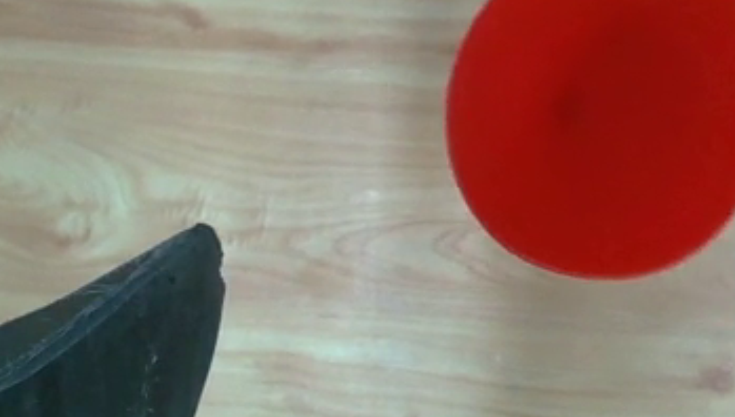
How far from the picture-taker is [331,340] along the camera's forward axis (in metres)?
0.398

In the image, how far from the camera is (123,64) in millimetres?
396

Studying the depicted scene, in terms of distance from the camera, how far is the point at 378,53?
383 millimetres

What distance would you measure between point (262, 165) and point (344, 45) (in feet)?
0.201

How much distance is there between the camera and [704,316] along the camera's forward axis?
1.240 feet

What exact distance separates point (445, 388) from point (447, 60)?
0.140 metres

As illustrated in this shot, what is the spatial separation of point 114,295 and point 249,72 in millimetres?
283

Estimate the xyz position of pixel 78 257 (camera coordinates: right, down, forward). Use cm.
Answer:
(-12.0, 2.0, 40.7)

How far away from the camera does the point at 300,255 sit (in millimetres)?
396

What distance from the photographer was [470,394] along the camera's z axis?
0.393 m

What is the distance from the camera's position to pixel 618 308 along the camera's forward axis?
15.04 inches

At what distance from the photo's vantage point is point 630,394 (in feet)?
1.263

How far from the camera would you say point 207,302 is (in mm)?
147

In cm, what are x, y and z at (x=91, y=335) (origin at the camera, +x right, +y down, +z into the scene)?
(-3.0, 1.4, 10.5)

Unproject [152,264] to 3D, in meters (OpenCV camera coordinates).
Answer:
(-0.028, 0.007, 0.129)
